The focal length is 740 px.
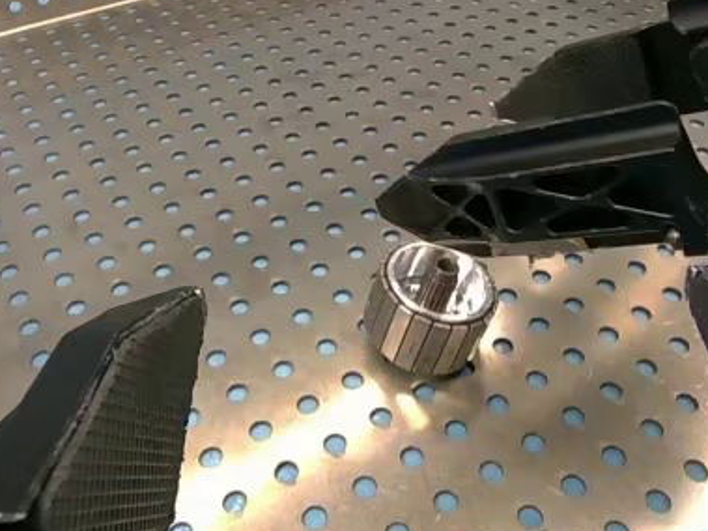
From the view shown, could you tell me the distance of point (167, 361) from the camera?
91mm

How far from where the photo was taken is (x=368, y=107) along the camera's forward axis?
311mm

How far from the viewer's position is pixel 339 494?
0.19 m

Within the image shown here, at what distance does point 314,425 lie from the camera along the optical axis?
207mm

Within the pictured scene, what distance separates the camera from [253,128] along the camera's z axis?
302 millimetres

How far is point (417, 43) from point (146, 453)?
0.982ft

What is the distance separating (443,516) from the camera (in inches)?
7.40

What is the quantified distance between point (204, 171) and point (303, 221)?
0.164 ft

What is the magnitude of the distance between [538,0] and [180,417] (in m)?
0.35

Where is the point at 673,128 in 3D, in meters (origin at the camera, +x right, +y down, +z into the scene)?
(0.058, -0.025, 0.130)

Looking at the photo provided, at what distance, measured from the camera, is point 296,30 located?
35.8 centimetres

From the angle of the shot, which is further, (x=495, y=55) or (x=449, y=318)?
(x=495, y=55)

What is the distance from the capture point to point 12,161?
289 millimetres

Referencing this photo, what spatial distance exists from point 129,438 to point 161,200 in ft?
0.67

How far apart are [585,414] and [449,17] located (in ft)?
0.76

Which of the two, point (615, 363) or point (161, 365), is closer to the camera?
point (161, 365)

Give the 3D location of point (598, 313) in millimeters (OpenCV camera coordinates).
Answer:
(77, 15, 230)

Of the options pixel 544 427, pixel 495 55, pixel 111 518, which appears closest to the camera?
pixel 111 518

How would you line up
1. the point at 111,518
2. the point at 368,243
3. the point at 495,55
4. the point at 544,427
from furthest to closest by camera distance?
the point at 495,55 > the point at 368,243 > the point at 544,427 > the point at 111,518

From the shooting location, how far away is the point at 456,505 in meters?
0.19

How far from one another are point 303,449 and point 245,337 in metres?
0.04

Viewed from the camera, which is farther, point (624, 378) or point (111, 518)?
point (624, 378)

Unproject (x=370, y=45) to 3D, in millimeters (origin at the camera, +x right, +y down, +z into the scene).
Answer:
(8, -106, 347)
